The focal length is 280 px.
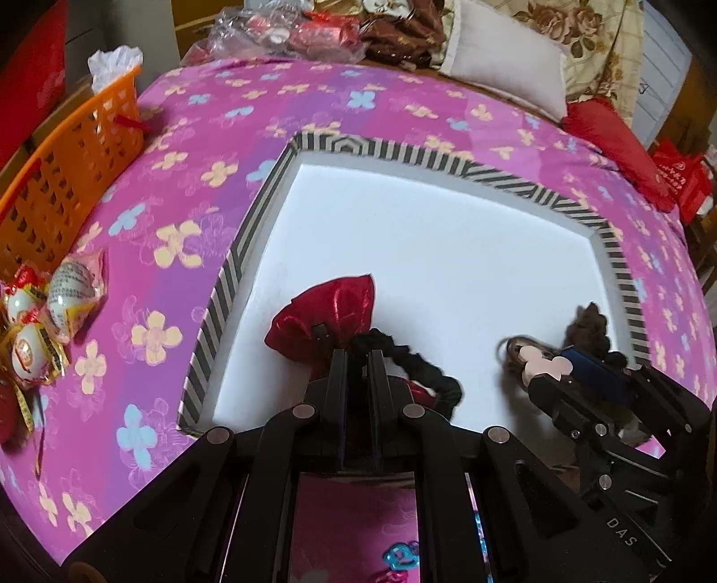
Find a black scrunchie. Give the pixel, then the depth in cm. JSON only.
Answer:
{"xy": [421, 366], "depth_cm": 14.5}

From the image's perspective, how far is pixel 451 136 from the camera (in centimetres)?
28.9

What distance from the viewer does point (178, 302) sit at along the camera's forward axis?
0.162 meters

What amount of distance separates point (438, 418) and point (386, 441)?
0.059ft

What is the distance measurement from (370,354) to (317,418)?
4.4cm

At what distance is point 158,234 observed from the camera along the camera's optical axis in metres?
0.175

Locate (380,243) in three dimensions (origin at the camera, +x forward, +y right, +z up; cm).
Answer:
(19.2, 1.8, 3.5)

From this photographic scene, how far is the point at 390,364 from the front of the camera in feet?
0.486

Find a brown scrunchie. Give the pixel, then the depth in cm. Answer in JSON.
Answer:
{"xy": [587, 323], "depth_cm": 15.7}

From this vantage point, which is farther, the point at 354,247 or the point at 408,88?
the point at 408,88

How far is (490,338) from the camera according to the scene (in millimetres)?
166

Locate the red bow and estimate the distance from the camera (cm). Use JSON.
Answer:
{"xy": [327, 314], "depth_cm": 14.7}

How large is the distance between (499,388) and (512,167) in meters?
0.244

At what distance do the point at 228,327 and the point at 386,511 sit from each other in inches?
5.37

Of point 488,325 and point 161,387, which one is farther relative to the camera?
point 488,325

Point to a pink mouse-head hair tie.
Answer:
[545, 361]

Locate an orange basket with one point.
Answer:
(58, 171)

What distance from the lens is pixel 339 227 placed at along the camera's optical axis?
0.643ft

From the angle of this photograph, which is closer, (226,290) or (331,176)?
(226,290)

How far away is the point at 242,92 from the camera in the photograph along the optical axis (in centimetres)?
32.1

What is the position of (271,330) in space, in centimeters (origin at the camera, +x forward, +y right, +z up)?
(15.0, -4.7, -2.1)

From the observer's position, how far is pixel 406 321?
0.167 metres
